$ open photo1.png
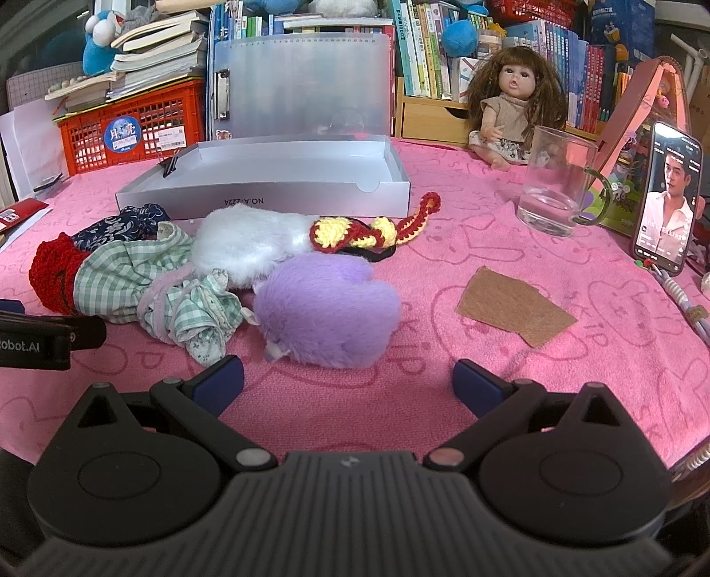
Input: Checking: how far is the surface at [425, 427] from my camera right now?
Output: 5.2 inches
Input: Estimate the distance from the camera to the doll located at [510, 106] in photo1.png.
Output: 18.2 inches
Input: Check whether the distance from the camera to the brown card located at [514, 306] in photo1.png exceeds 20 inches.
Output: no
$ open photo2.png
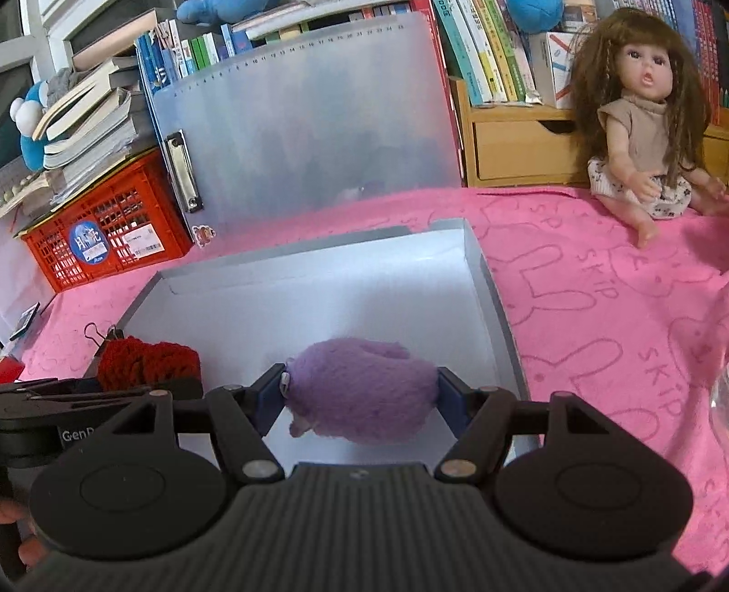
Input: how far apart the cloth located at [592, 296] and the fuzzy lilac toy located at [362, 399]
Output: 7.4 inches
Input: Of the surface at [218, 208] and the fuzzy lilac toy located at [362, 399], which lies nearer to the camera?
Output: the fuzzy lilac toy located at [362, 399]
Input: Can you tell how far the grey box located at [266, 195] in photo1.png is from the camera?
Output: 10.9 inches
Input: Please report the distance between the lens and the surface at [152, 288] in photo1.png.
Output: 5.7 inches
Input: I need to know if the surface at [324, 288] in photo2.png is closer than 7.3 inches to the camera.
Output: no
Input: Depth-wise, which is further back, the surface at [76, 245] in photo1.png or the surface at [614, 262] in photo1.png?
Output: the surface at [614, 262] in photo1.png
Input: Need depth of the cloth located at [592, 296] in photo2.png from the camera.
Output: 8.0 inches
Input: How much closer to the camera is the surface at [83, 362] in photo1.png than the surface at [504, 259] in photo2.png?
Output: 4.3 inches
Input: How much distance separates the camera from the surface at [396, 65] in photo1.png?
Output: 21.5 inches
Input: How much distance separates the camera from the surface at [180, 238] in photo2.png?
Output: 15.9 inches
